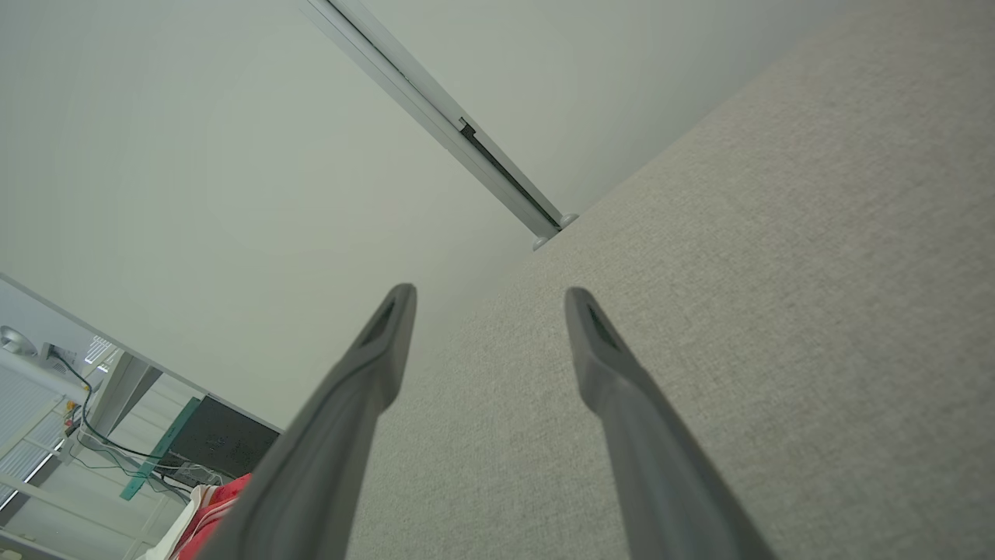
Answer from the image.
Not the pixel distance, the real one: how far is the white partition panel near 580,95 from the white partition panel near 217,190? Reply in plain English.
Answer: 68.4 centimeters
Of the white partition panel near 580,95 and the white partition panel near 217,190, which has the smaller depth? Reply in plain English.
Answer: Looks like the white partition panel near 580,95.
